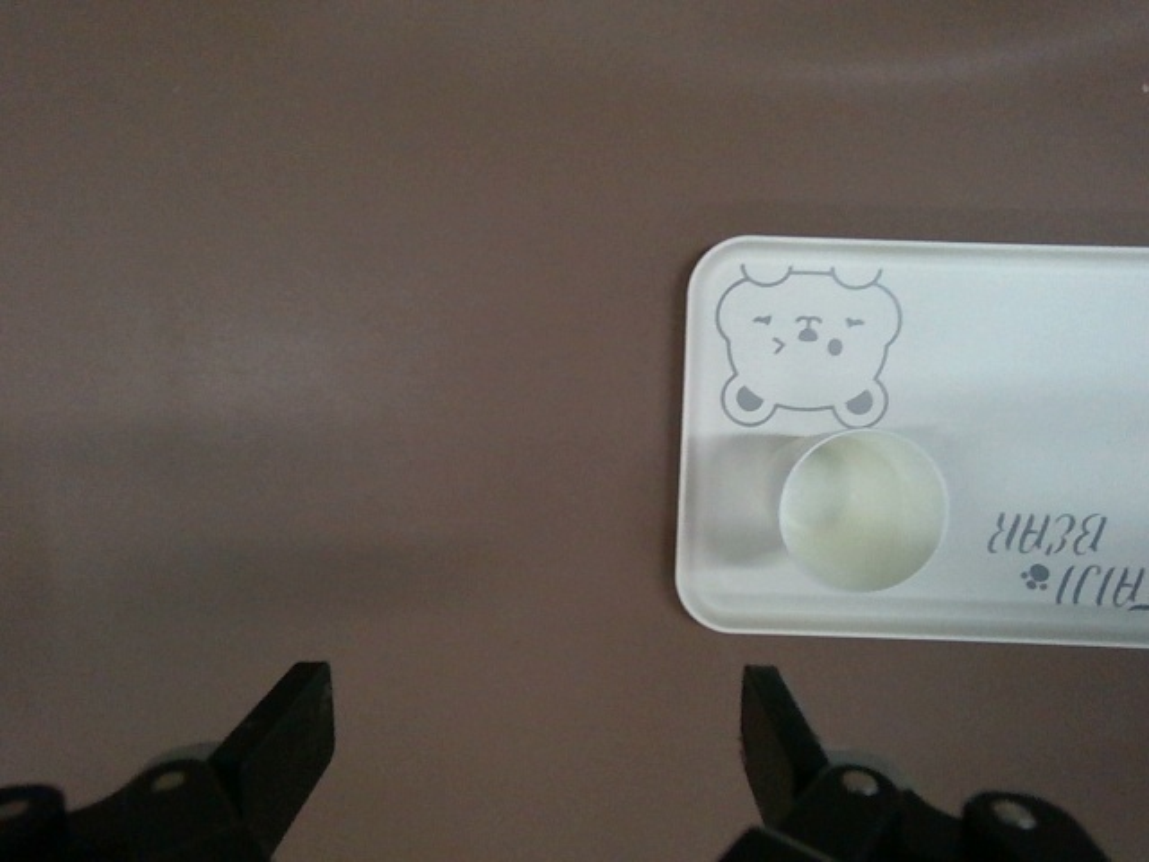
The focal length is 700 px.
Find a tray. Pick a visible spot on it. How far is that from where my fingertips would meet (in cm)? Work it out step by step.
Where the fingertips would meet: at (536, 702), depth ~ 16.4 cm
Tray: at (999, 358), depth ~ 38.7 cm
Forward = object depth - fingertip depth = 38.7 - 16.4 = 22.3 cm
Right of the fingertips ~ 24.5 cm
Down from the fingertips ~ -10.7 cm
Straight-line distance = sqrt(forward**2 + right**2 + down**2) = sqrt(22.3**2 + 24.5**2 + (-10.7)**2) = 34.8 cm
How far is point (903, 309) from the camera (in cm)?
38.6
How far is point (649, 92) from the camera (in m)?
0.384
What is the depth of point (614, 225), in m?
0.390
